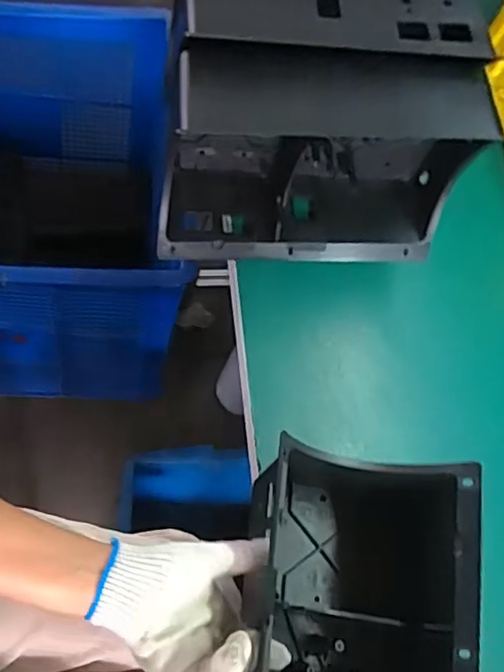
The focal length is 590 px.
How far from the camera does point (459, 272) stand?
735 millimetres

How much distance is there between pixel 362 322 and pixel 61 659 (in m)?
0.47

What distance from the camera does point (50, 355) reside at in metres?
1.15

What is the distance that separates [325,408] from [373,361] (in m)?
0.08

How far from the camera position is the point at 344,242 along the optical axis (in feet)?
2.38

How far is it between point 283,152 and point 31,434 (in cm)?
92.3

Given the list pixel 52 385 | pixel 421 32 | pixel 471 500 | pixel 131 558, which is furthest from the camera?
pixel 52 385

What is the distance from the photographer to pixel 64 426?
4.416 feet

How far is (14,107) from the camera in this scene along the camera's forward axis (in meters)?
1.31

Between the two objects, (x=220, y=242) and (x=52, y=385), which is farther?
(x=52, y=385)

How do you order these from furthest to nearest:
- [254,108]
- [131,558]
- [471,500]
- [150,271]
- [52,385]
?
[52,385]
[150,271]
[254,108]
[471,500]
[131,558]

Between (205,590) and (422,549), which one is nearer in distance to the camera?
(205,590)

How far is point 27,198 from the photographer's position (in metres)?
1.39

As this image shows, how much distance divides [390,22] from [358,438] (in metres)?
0.39

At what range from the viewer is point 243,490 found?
99.9 cm

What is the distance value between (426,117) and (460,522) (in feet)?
1.15

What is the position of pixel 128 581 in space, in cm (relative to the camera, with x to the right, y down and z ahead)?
(-8.7, 17.5, 39.1)

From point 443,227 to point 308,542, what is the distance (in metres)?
0.38

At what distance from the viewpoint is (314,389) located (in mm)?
649

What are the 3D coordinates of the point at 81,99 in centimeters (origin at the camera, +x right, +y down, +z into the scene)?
(-36.8, -47.5, 129.6)

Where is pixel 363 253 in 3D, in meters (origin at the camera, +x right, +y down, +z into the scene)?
(0.110, -0.080, 0.728)

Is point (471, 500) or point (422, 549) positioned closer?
point (471, 500)

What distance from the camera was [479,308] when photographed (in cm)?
73.1
